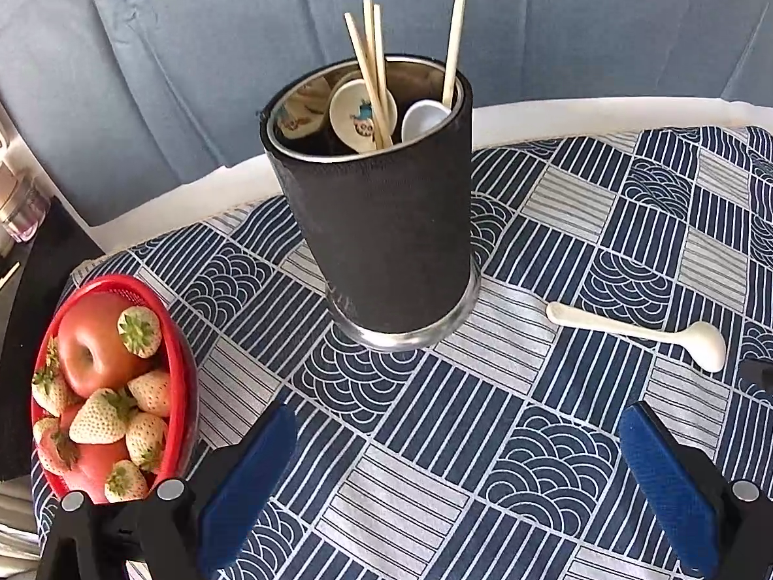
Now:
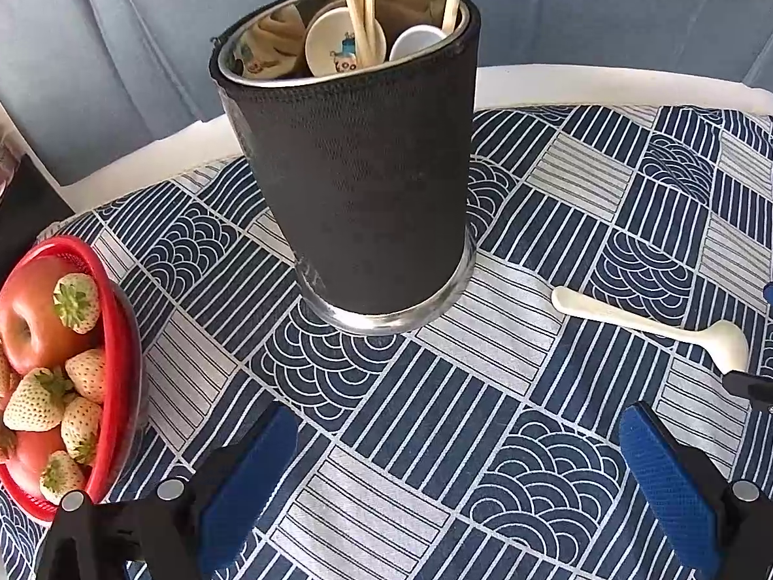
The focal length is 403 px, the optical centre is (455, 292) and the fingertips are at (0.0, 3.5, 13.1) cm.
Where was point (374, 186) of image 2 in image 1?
[395, 233]
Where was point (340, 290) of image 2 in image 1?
[367, 314]
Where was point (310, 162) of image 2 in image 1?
[348, 216]
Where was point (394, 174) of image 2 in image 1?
[411, 223]
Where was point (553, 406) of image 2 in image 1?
[552, 402]
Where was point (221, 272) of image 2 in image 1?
[259, 303]
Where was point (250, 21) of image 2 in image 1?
[287, 93]
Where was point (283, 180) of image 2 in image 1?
[322, 230]
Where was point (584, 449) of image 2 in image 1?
[580, 437]
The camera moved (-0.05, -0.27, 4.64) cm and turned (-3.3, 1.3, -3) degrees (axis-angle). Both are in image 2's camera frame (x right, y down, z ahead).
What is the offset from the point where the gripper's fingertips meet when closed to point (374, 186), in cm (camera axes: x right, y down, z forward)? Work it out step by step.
In image 1: (395, 233)
Lens distortion: too large to triangulate
Depth by eye ≈ 14.2 cm
Right of the camera ≈ -3.0 cm
Down from the camera ≈ -3.9 cm
From the fingertips = (right, down, depth) − fingertips = (-3.0, -3.9, 14.2) − (0.0, 3.5, 13.1) = (-3.0, -7.4, 1.1) cm
If I closed now, would that point be between the fingertips? no
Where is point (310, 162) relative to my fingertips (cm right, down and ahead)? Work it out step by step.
In image 1: (348, 216)
Lens distortion: too large to triangulate
Depth by eye ≈ 12.7 cm
Right of the camera ≈ -5.0 cm
Down from the camera ≈ -4.5 cm
From the fingertips = (right, down, depth) − fingertips = (-5.0, -4.5, 12.7) − (0.0, 3.5, 13.1) = (-5.0, -8.0, -0.4) cm
If I closed now, would that point be between the fingertips? no
